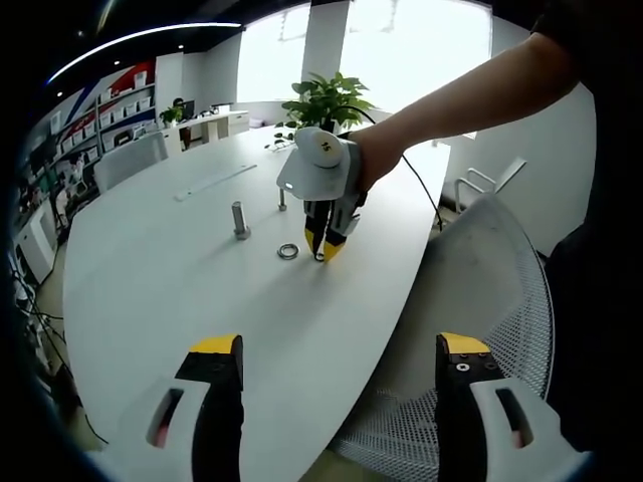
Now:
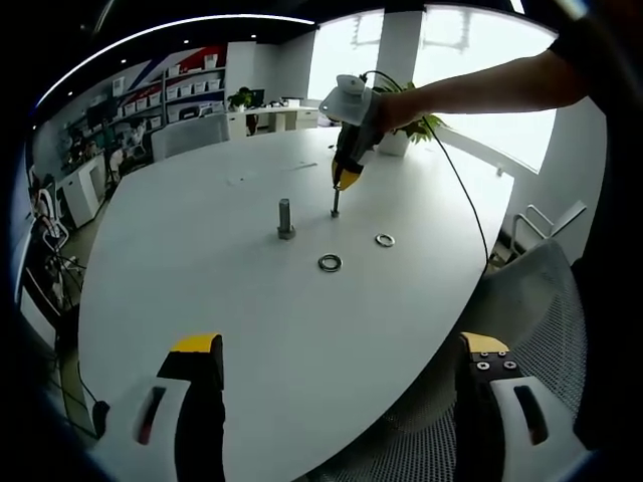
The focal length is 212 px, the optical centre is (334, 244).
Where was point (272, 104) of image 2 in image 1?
[203, 114]
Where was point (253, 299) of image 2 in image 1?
[228, 299]
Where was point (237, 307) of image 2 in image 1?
[216, 310]
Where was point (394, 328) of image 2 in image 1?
[360, 295]
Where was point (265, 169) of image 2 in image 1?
[209, 179]
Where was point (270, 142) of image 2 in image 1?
[207, 152]
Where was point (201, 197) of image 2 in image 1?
[154, 218]
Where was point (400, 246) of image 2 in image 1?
hidden
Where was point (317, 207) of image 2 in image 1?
[266, 204]
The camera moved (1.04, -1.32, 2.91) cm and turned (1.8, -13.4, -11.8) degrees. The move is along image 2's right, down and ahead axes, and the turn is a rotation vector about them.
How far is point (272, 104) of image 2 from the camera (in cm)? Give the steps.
Same point in image 1: (203, 114)
Lens distortion: too large to triangulate
Depth ≈ 334.2 cm
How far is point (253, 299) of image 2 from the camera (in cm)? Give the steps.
Same point in image 1: (228, 299)
Lens distortion: too large to triangulate
Depth ≈ 26.0 cm
